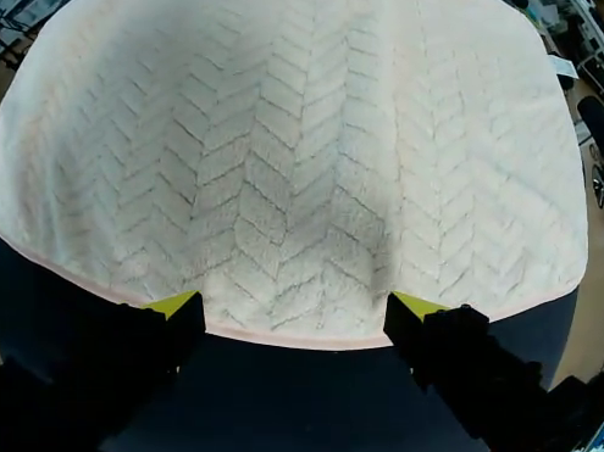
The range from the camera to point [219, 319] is 12.9 cm.
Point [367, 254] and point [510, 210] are 11.0 cm apart.
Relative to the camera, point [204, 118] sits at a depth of 13.8 cm.
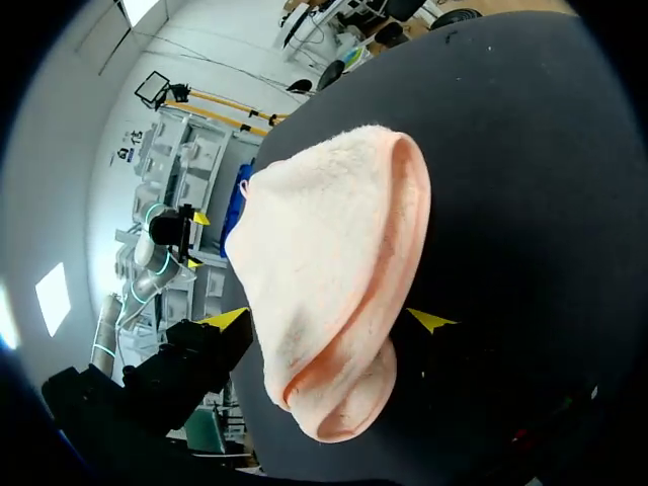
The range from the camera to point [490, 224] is 7.5 cm.
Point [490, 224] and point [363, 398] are 11.3 cm apart.
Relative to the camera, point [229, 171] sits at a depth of 186.6 cm.
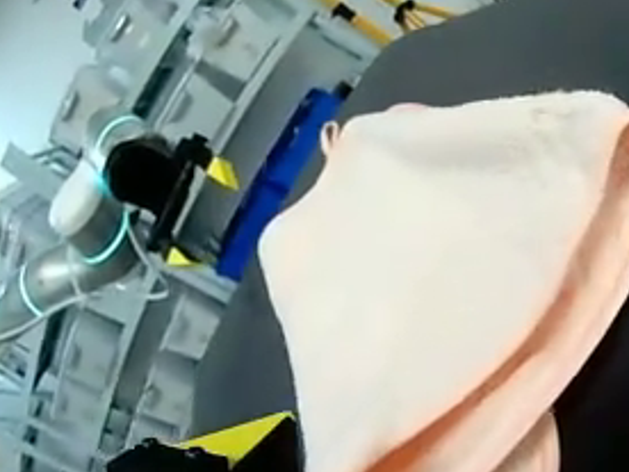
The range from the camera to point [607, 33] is 21.8 cm.
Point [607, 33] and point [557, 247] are 16.9 cm apart.
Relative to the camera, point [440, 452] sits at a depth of 14.1 cm.
